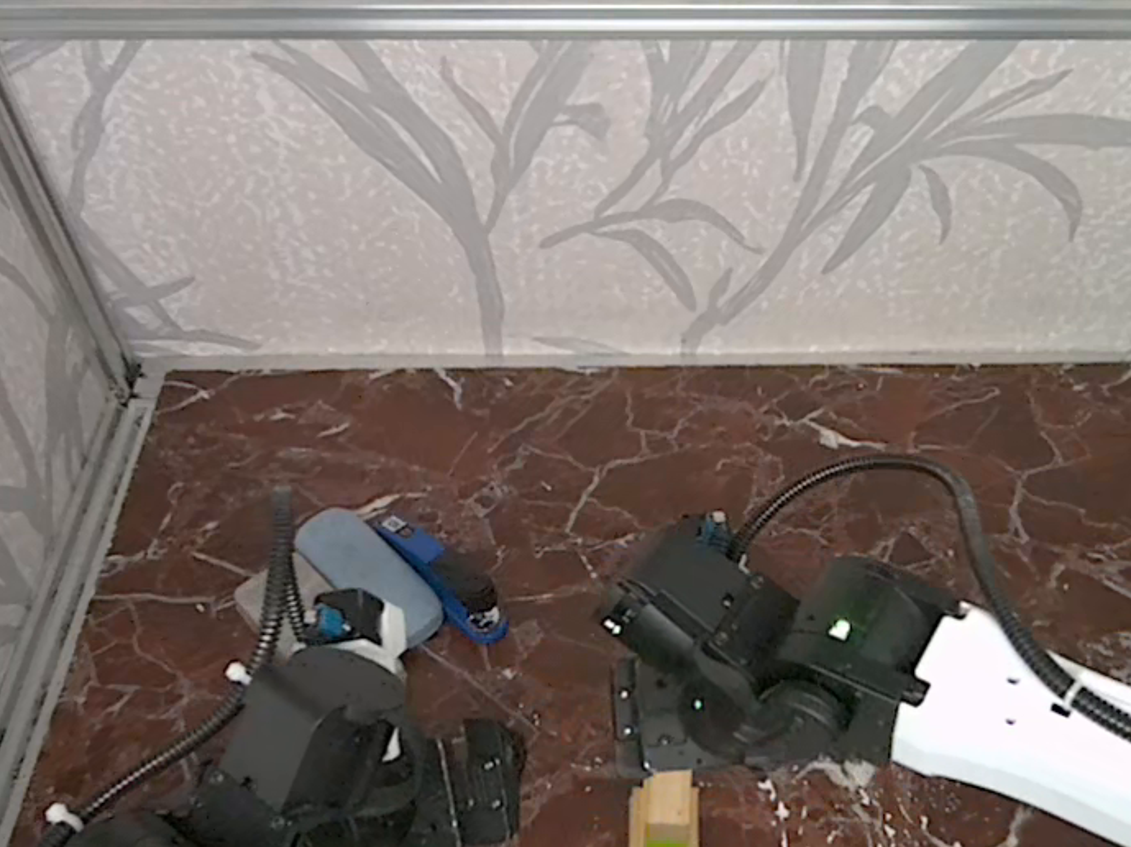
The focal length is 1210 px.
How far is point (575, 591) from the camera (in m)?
1.070
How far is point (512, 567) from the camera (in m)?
1.088
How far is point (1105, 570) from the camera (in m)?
1.085
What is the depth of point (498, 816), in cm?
64.8
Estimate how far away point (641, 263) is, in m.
1.190
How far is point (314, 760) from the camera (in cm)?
51.5
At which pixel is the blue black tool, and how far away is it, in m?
(467, 596), 1.012 m
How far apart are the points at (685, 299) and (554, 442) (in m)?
0.202
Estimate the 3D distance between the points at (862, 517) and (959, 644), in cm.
61.2
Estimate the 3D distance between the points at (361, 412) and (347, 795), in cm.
70.5
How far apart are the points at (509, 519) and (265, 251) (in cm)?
35.9
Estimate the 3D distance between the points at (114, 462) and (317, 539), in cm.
27.3
